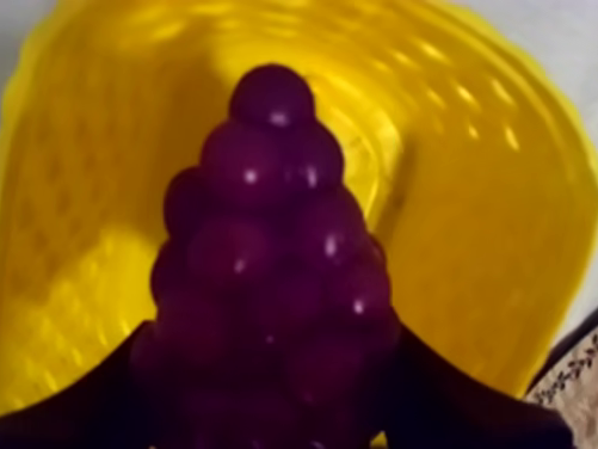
### How far do you reckon the surface at [93, 217] is from the surface at [563, 356] (millimetres)? Number only.
300

### What's the distance to the surface at [162, 99] from the camera position (millimetres)? Number only.
207

### Depth to the surface at [519, 306], please. (in millimetres) Number only.
156

### Report the depth value at the surface at [55, 324]. (in millimetres) Number only.
185

### Is the surface at [93, 217] nearer to the point the photo was taken from than the surface at [563, 356]? Yes or no?
yes

### What's the 3D distance the surface at [55, 324] to the surface at [152, 77] (millimetres)? Number only.
120

